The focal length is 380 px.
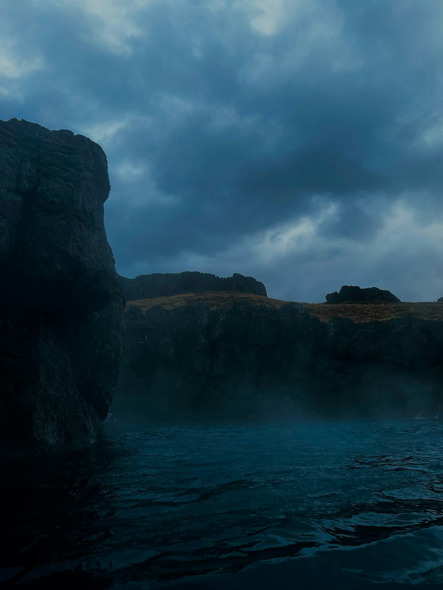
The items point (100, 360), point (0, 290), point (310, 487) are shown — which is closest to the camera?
point (310, 487)

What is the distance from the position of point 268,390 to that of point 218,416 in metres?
7.81

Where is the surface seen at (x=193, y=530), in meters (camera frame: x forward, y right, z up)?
(8.03, -0.58, -4.95)

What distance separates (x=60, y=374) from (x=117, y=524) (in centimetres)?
1428

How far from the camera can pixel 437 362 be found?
49.7m

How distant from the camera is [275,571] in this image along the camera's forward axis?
6355 mm

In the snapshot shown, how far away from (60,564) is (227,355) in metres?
44.4

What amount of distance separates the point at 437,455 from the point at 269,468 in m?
8.52

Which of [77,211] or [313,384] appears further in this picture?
[313,384]

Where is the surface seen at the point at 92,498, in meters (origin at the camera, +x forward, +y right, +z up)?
(10.47, -3.51, -5.56)

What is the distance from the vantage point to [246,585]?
588 centimetres

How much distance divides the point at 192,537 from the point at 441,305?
7468cm

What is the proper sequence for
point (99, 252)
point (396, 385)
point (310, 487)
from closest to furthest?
point (310, 487)
point (99, 252)
point (396, 385)

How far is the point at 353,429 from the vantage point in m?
31.9

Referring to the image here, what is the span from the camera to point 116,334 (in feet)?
96.3

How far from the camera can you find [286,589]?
5.79 meters

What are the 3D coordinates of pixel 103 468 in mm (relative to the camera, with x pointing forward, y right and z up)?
(14750, -4541, -6680)

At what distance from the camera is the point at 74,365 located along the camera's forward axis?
84.9 feet

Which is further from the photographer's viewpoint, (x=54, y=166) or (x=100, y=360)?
(x=100, y=360)

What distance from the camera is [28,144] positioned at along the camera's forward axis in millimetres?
22859

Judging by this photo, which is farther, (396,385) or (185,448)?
(396,385)

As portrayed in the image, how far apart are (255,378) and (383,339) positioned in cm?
1783

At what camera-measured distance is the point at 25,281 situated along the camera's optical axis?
1972 cm
